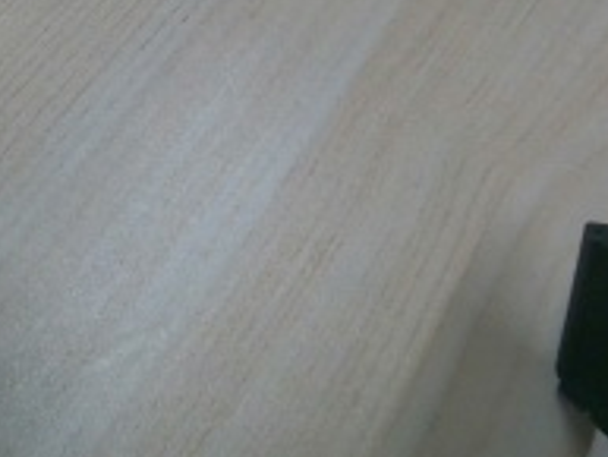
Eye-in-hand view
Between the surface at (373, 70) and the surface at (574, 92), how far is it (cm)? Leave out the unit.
3.7

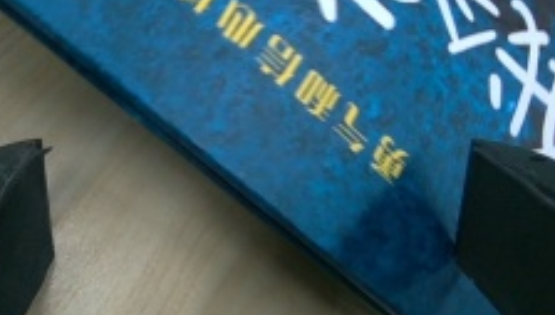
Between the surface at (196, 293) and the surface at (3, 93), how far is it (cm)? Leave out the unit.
6.1

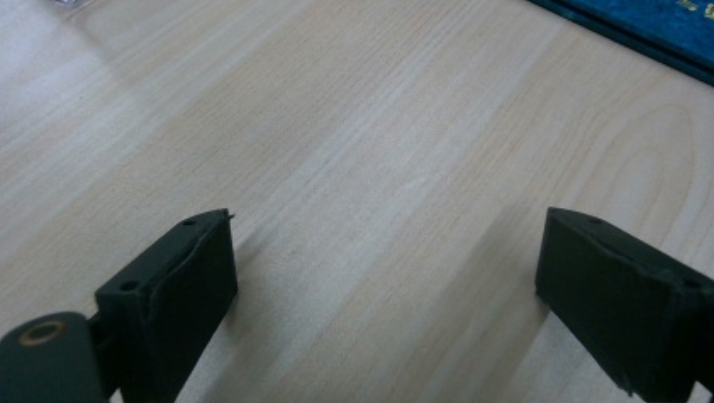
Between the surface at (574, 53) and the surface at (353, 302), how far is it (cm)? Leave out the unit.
12.3

